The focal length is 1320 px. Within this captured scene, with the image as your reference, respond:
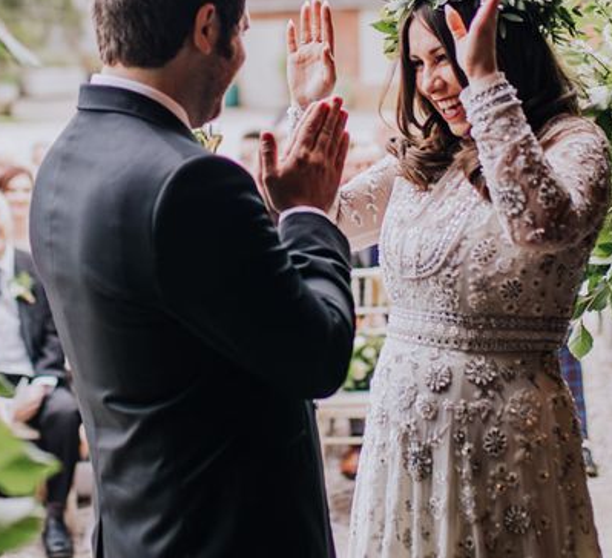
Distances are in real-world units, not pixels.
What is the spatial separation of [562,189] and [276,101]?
65.9 feet

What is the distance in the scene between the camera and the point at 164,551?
63.1 inches

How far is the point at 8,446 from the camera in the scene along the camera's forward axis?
61cm

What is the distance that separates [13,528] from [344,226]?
1968 millimetres

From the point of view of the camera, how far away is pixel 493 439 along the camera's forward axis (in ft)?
7.28

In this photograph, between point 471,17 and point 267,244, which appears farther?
point 471,17

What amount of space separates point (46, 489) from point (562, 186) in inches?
140

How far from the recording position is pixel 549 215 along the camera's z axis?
6.67 ft

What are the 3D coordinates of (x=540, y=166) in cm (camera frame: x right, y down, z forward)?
(36, -17, 203)

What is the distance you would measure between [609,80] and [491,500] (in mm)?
762

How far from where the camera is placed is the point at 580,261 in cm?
223

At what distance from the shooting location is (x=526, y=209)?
203 cm

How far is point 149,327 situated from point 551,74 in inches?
41.8

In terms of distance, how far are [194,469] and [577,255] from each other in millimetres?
904

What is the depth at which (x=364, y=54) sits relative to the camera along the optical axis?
16.5 meters

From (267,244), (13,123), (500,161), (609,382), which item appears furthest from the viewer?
(13,123)

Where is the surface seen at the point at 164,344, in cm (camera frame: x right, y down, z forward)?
(-16, 8, 153)

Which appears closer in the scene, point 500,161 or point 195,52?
point 195,52

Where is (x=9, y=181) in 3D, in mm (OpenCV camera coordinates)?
(-1263, -415, 5571)

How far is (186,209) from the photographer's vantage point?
4.78ft

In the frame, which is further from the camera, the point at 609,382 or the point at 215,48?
the point at 609,382

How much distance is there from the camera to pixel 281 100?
2146 cm

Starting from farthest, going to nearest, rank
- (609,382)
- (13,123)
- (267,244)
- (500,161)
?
(13,123) → (609,382) → (500,161) → (267,244)
